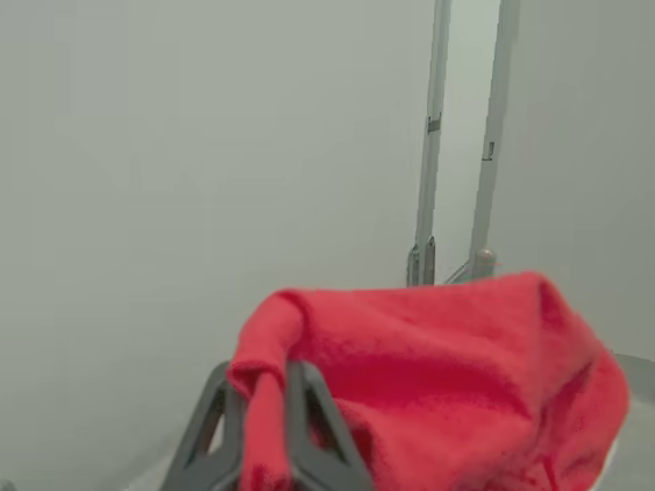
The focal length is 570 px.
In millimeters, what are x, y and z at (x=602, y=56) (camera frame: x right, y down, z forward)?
(364, -252, 822)

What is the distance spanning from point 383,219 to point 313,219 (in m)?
0.20

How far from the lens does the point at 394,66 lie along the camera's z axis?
0.96 m

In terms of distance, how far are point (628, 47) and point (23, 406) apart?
0.86 meters

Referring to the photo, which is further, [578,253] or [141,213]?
[578,253]

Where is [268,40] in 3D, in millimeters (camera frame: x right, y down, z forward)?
(-76, -254, 731)

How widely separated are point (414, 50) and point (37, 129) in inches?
25.76

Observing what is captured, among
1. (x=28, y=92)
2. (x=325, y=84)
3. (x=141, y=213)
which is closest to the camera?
(x=28, y=92)

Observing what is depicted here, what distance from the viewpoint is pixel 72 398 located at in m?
0.62

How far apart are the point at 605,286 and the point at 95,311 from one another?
73.5 cm

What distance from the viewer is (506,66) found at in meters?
0.91

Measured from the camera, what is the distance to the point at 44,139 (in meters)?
0.53

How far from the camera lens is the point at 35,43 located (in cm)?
50.9

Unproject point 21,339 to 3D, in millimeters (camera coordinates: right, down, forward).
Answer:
(-313, 95, 555)

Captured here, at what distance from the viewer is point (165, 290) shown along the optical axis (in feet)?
2.26

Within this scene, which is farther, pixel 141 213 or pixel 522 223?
pixel 522 223

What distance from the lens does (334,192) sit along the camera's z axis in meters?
0.91

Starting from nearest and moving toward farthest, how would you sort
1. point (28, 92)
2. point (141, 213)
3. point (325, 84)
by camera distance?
point (28, 92) → point (141, 213) → point (325, 84)

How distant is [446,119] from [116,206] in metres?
0.66

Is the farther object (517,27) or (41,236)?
(517,27)

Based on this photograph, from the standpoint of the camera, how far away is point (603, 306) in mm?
914

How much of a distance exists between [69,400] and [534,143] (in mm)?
746

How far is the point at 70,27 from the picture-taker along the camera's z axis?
53.1 cm
